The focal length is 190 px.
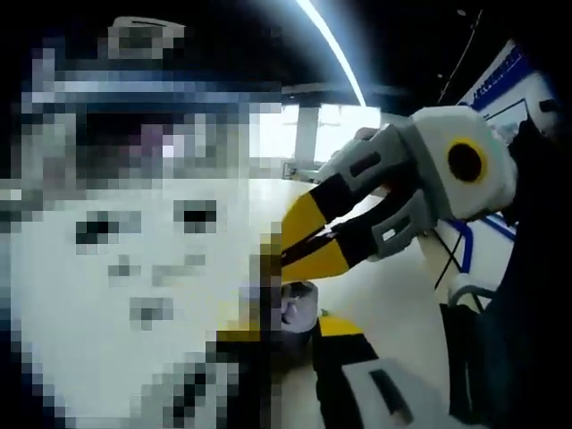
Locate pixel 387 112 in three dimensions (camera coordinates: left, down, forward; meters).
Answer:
(-2.206, -2.561, 3.393)

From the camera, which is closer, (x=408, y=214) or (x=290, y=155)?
(x=408, y=214)

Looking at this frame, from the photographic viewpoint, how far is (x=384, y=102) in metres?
3.133

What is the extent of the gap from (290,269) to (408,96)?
4.327 m

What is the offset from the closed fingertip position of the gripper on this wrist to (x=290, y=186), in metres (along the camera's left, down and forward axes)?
(0.001, -0.197, 0.620)

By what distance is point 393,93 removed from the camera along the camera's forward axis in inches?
107.72

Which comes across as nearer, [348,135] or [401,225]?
[401,225]

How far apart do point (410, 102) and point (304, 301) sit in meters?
4.455

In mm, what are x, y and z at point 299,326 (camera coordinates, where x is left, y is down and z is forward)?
(-4, 55, 90)

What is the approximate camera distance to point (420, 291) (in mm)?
164

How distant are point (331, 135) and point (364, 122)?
0.860m

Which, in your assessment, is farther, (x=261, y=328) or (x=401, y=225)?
(x=401, y=225)

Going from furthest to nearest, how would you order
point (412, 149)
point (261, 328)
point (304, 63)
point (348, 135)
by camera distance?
point (348, 135)
point (304, 63)
point (412, 149)
point (261, 328)

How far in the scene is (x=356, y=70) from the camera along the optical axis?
2433 millimetres

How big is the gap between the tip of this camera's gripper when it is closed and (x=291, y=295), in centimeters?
2.4

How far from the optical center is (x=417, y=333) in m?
0.110

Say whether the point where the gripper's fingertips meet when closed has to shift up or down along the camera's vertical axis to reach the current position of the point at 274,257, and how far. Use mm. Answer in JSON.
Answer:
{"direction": "up", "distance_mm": 31}

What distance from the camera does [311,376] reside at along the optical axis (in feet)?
0.276

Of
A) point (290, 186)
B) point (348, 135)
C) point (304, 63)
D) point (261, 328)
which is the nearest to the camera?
point (261, 328)

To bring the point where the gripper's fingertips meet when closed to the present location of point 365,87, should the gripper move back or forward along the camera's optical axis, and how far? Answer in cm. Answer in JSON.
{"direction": "forward", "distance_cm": 274.6}

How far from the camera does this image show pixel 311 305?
3.95 inches

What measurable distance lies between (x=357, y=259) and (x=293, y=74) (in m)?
4.362

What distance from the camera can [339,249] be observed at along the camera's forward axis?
0.107 metres

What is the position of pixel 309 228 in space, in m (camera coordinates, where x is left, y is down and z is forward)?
(-0.010, 0.003, 0.105)

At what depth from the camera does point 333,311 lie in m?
0.142

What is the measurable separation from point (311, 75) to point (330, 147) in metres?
1.756
